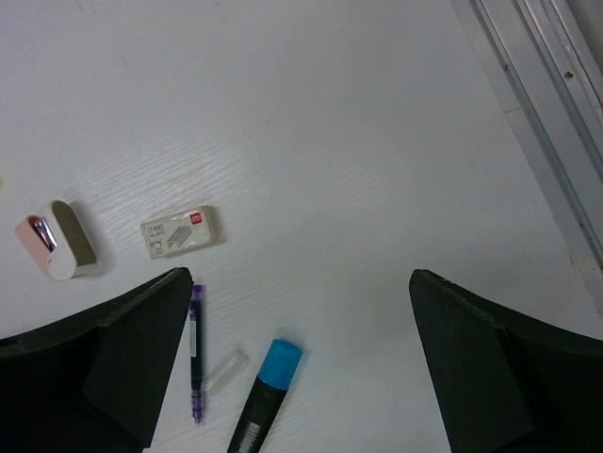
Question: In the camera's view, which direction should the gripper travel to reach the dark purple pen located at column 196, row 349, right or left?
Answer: Left.

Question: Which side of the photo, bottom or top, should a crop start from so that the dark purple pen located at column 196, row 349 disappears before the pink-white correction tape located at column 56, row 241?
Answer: Bottom.

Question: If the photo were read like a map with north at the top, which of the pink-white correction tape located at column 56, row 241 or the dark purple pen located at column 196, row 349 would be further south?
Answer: The dark purple pen.

